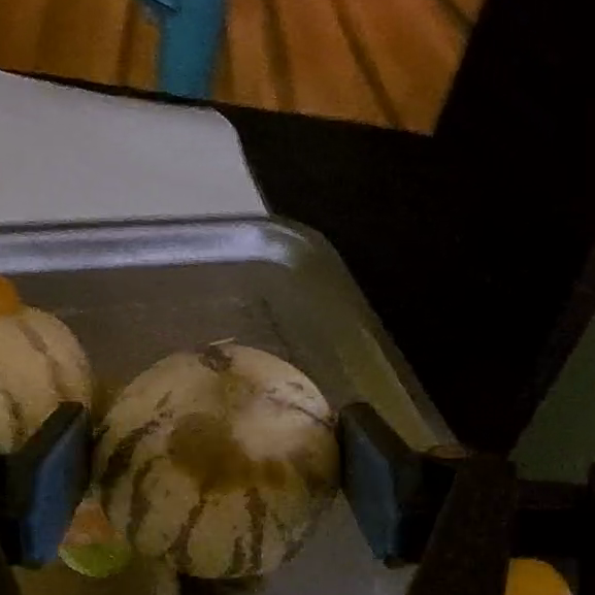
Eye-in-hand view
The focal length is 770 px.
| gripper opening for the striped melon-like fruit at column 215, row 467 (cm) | 4.6 |
